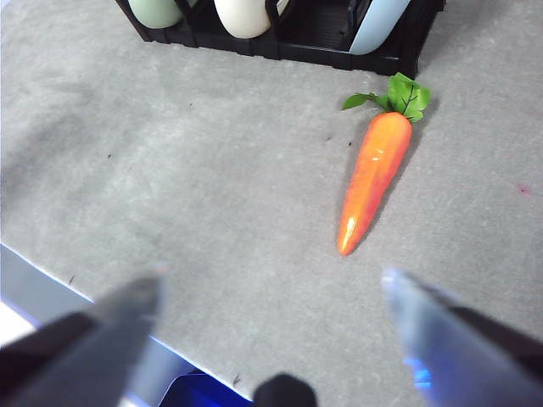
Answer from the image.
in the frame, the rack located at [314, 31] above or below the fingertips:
Above
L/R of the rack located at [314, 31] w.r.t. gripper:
Right
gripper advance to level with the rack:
41.8 cm
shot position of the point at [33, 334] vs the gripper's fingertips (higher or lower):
Lower
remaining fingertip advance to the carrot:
23.2 cm
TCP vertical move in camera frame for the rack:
Up
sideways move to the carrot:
10.0 cm to the right
